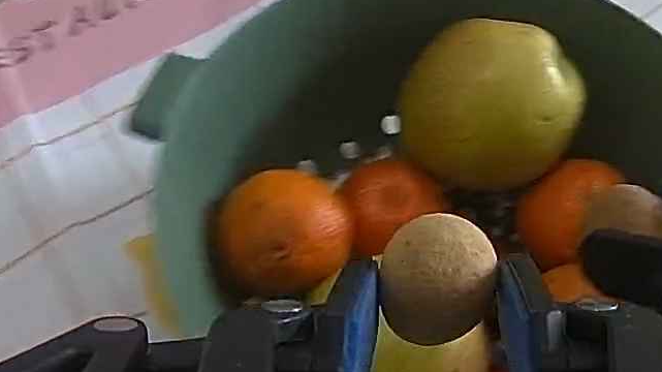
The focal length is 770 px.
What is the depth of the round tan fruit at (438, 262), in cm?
14.6
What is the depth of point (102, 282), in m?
0.268
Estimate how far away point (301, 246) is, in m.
0.240
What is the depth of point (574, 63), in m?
0.297
